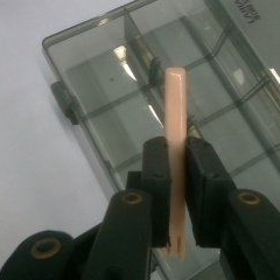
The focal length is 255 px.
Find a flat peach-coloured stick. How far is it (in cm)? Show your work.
Position in the image: (173, 124)
Opposite edges: (175, 68), (175, 254)
Size in pixels = 254 - 68 = 186 px
True size ~ 6.5 cm
Distance from the camera = focal length * true size / size in pixels = 255 * 6.5 / 186 = 8.9 cm
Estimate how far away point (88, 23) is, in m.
0.179
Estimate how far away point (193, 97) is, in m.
0.213
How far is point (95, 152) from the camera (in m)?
0.200
